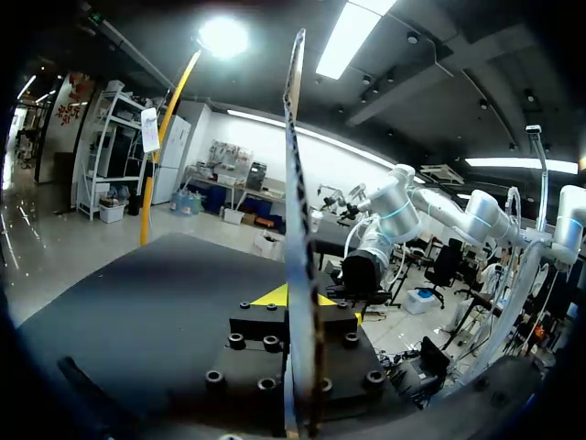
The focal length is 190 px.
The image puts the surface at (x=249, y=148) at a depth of 4.67 metres.
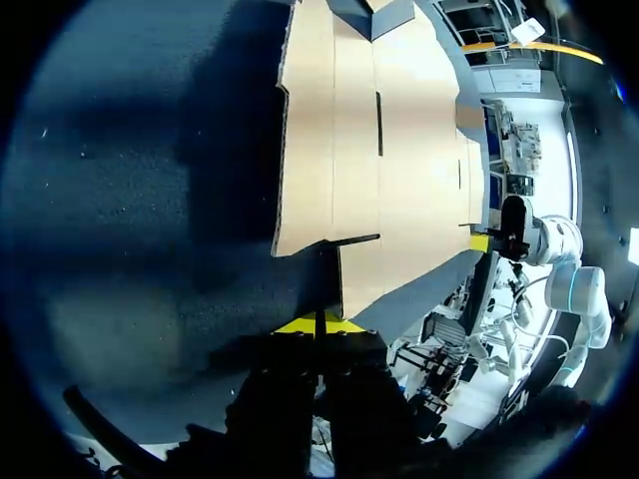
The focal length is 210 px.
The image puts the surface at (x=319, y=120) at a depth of 0.08 metres.
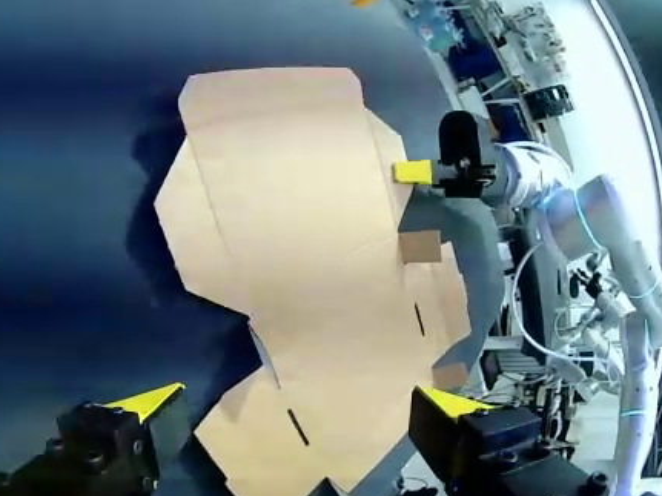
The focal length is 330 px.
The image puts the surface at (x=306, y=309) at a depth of 0.27 metres.
